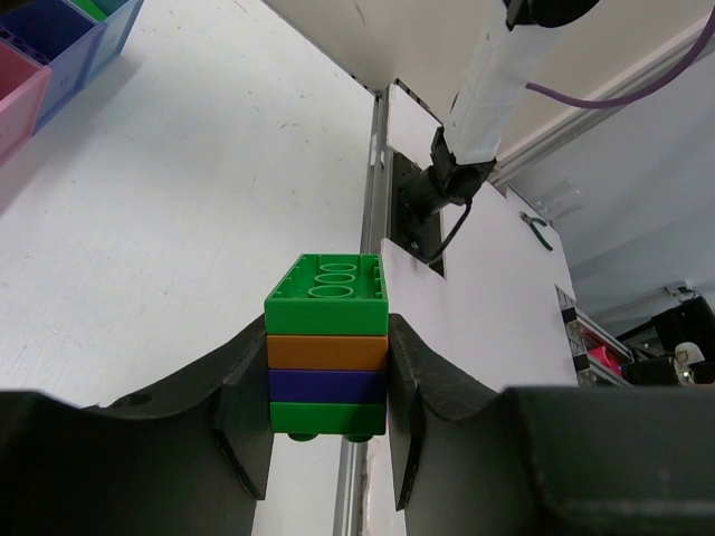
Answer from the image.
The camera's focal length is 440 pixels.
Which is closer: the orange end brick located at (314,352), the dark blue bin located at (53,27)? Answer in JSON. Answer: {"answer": "orange end brick"}
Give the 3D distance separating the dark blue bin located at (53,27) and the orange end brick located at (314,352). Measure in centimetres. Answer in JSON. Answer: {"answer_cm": 38.7}
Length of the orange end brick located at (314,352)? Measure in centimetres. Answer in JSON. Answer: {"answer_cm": 3.1}
